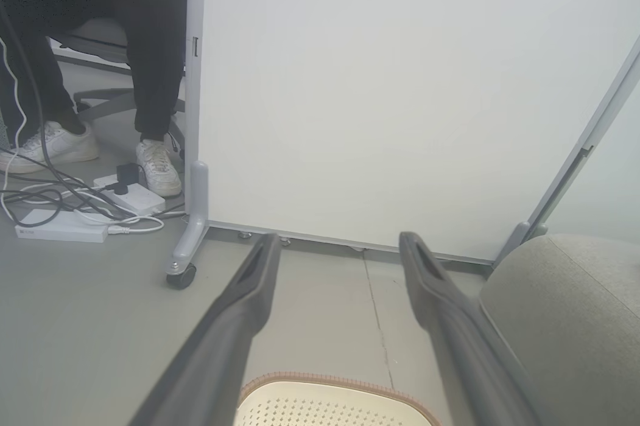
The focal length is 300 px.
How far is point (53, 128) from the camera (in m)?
0.873
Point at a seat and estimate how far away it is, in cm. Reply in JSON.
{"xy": [97, 38], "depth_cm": 84.4}
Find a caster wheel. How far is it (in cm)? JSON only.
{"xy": [178, 280], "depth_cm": 62.1}
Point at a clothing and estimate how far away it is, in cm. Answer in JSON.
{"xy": [48, 11], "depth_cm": 75.1}
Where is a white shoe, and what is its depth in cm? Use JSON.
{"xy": [162, 177], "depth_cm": 92.9}
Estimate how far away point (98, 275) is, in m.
0.613
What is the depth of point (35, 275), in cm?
57.1
